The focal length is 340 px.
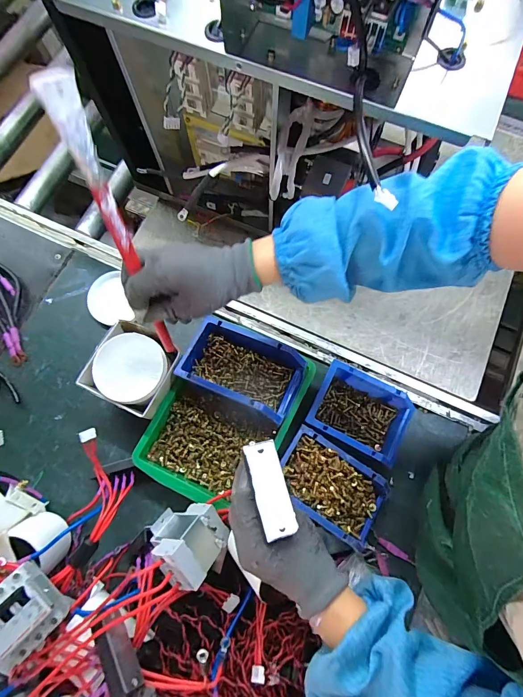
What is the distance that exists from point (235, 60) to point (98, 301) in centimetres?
41.0

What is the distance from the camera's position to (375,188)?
0.889 ft

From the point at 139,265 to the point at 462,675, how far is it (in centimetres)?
42.8

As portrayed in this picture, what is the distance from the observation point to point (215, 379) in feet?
1.627

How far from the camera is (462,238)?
26.6 cm

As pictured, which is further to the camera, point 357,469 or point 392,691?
point 357,469

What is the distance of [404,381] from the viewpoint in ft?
1.981

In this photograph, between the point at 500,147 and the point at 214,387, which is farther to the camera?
the point at 500,147

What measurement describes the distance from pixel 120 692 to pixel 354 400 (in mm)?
447

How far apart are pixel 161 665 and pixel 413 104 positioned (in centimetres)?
84.8

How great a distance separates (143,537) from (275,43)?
61.2cm

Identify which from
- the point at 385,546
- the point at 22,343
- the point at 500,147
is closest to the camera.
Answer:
the point at 385,546

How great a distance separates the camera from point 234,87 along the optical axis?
1.429 ft

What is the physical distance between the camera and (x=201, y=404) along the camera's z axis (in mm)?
518

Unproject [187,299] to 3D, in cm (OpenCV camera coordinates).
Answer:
(-7.4, -4.9, 34.3)

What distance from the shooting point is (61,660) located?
0.389 m

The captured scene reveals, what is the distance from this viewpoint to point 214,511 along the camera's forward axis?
1.424 ft

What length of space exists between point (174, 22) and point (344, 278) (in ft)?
1.119

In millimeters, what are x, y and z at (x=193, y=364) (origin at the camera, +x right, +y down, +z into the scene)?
(-100, 24, 499)

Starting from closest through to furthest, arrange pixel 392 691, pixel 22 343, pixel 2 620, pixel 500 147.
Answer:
pixel 392 691
pixel 2 620
pixel 22 343
pixel 500 147

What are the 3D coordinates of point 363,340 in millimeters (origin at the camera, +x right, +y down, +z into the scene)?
(187, -15, 621)

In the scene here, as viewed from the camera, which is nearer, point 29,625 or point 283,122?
point 29,625

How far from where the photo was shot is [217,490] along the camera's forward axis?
0.491 meters
